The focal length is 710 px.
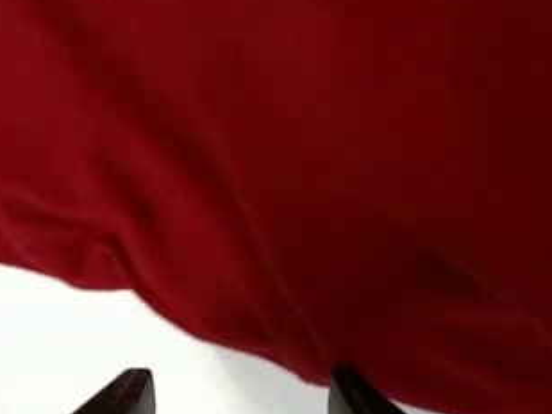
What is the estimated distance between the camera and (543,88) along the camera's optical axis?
0.118 metres

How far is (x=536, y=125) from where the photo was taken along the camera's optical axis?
0.121 metres

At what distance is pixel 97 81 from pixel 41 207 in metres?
0.036

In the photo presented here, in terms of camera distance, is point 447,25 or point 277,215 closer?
point 447,25

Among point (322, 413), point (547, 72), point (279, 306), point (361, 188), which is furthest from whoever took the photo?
point (322, 413)

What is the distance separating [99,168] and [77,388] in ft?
0.308

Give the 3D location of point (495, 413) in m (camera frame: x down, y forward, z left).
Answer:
(0.045, 0.151, -0.048)

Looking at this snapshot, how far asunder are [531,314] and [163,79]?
0.085 metres

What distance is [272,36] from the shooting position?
0.127 metres

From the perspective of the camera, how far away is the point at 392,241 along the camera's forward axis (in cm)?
14.1

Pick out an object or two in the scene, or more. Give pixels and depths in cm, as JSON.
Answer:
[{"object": "red hem", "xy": [281, 127], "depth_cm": 13.6}]

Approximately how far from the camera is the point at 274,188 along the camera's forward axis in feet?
0.467

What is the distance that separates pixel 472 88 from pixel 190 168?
0.192 feet

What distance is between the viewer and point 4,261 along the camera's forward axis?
0.603 ft

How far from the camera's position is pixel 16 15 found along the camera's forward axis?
0.140 m

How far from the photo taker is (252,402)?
0.193 meters

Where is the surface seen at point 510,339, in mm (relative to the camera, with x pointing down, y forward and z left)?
(27, 144, -48)

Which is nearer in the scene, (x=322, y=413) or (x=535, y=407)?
(x=535, y=407)
